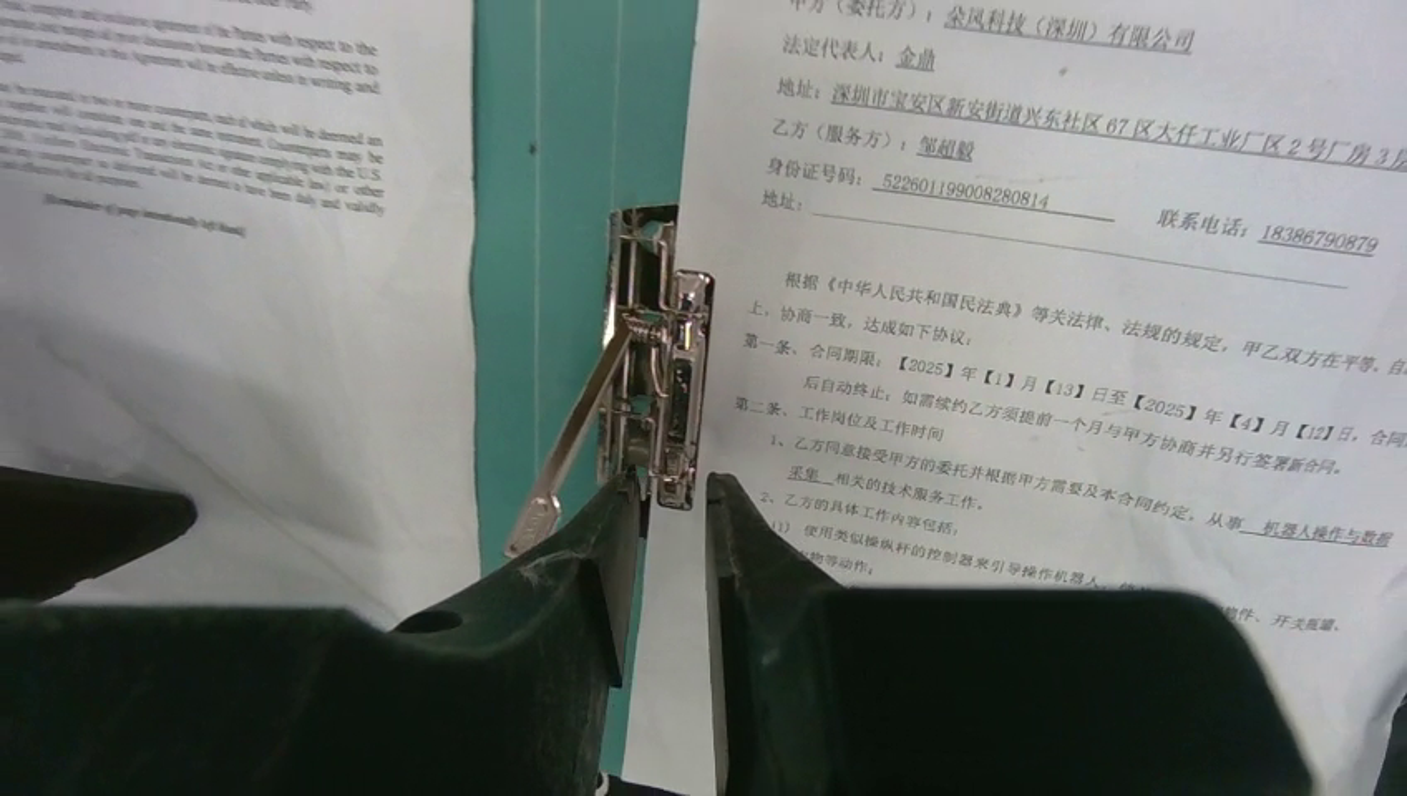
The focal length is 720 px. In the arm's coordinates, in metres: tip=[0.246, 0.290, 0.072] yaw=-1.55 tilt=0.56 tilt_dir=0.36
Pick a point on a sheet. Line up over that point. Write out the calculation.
Sheet: at (236, 153)
Where the gripper would land: (713, 405)
Gap right in the image ≈ -0.133 m
Gap up in the image ≈ 0.067 m
Image right, in the arm's axes = (cos(yaw), sin(yaw)) = (cos(-1.55), sin(-1.55)) = (0.021, -1.000)
Image up, in the arm's axes = (-sin(yaw), cos(yaw)) = (1.000, 0.021)
Move = gap right × image right + gap up × image up = -0.133 × (0.021, -1.000) + 0.067 × (1.000, 0.021) = (0.064, 0.134) m
New position = tip + move = (0.246, 0.290) + (0.064, 0.134) = (0.310, 0.424) m
Distance to move = √(0.064² + 0.134²) = 0.148 m
Lined up to begin with (within 0.02 m)? 0.148 ≥ 0.02, so no
